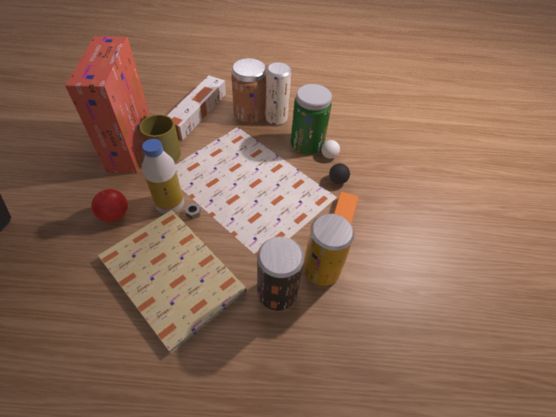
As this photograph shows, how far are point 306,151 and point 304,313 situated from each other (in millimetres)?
360

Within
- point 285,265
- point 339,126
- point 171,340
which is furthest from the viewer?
point 339,126

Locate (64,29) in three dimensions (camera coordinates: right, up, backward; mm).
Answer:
(-639, 537, -1095)

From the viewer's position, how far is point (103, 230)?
665mm

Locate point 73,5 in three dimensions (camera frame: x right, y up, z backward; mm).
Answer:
(-666, 660, -1189)

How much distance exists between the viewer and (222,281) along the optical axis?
0.60 meters

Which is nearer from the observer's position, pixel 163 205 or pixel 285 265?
pixel 285 265

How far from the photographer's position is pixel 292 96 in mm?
937

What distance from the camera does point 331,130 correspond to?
2.833 ft

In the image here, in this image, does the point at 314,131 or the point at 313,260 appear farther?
the point at 314,131

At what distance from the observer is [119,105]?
0.66m

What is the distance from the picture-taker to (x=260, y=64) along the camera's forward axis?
0.80m

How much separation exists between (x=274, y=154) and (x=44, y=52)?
29.31 inches

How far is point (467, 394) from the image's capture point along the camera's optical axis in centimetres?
52.2

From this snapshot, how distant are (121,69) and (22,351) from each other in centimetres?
48.8

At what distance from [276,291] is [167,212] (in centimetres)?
27.8

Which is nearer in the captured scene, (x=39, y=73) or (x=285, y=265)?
(x=285, y=265)

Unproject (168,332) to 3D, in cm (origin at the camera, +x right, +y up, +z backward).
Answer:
(-16.3, -18.5, -54.4)

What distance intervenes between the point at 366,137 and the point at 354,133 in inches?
1.21

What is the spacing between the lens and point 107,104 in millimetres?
620

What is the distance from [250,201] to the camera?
0.72m

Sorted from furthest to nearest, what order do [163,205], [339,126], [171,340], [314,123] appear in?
[339,126] > [314,123] > [163,205] > [171,340]

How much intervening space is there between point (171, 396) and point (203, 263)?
20.2cm
